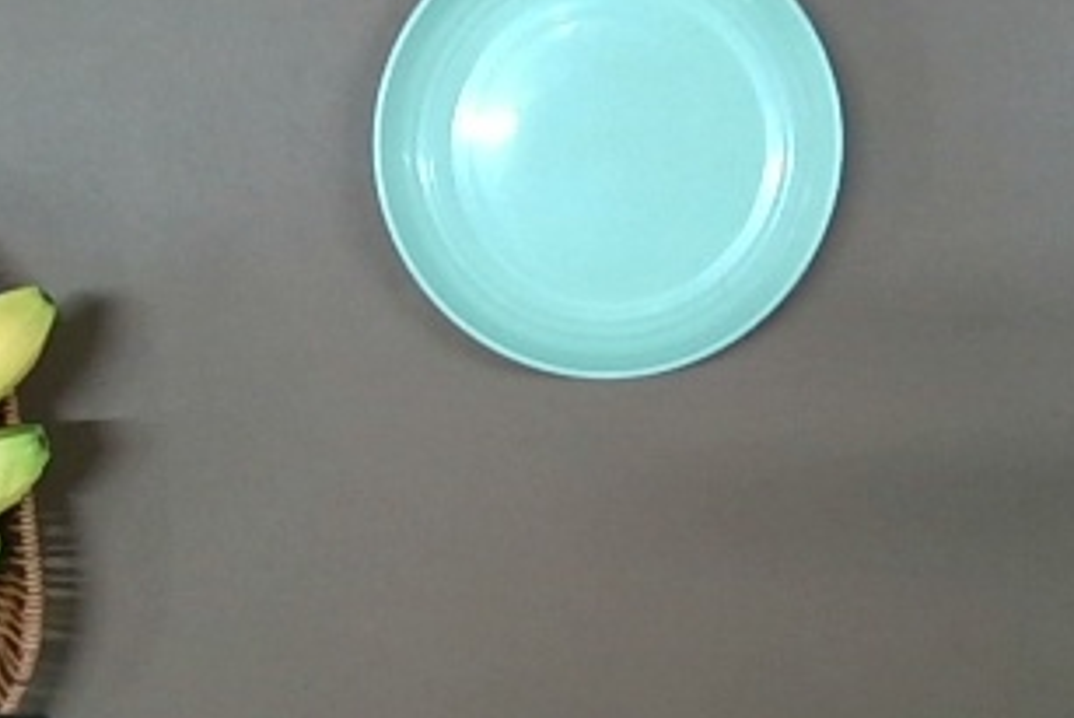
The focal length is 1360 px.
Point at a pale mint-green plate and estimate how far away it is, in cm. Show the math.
Pixel: (606, 99)
Edges: (376, 143), (841, 143)
Apparent size = 841 - 376 = 465 px
Real size ≈ 19.9 cm
Depth = focal length * real size / apparent size = 1360 * 19.9 / 465 = 58.2 cm
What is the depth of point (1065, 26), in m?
0.591
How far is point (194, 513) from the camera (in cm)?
61.7
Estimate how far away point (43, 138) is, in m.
0.605
